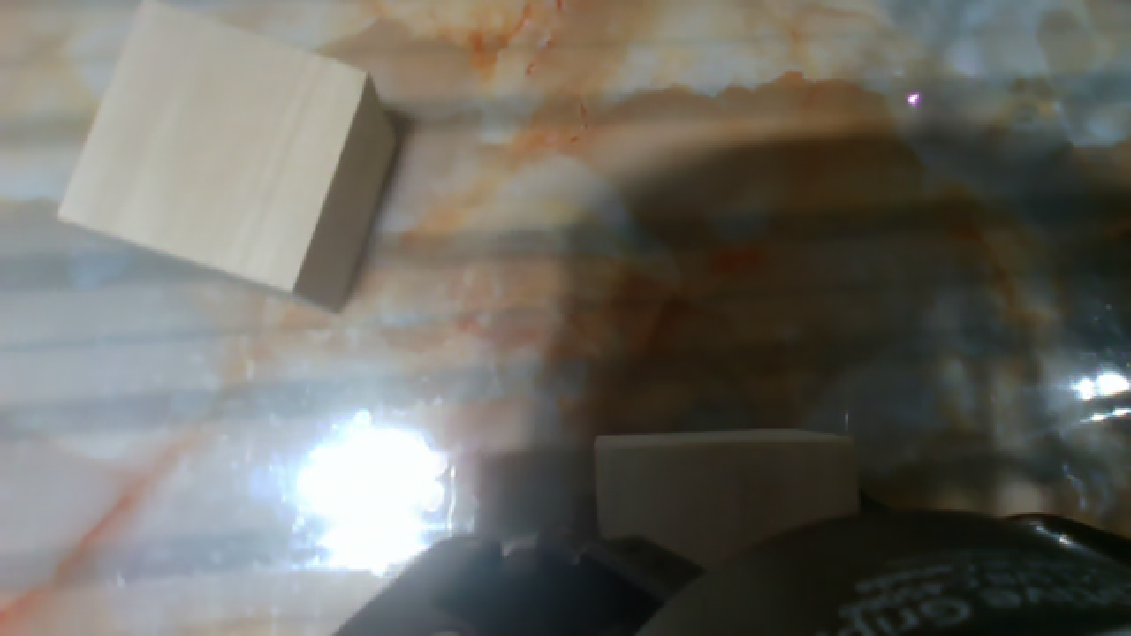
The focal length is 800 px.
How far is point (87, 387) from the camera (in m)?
0.24
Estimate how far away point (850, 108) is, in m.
0.28
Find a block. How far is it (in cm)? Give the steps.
Location: (237, 151)
Edge pixels: (200, 264), (273, 42)
Apparent span = √((273 - 200)² + (264 - 42)²) = 234 px
Actual span ≈ 5.9 cm
Depth = focal length × actual span / apparent span = 800 × 5.9 / 234 = 20.2 cm
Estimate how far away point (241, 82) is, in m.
0.20
